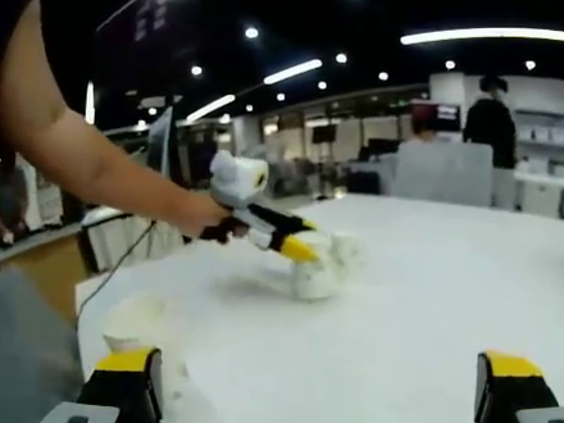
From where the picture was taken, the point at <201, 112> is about 5.62 meters away.
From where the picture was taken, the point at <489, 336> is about 0.23 meters away.
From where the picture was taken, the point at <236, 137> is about 5.71 meters away.
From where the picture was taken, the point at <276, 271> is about 0.52 meters away.
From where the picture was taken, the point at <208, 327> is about 0.35 meters away.
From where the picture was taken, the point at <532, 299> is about 0.27 meters away.
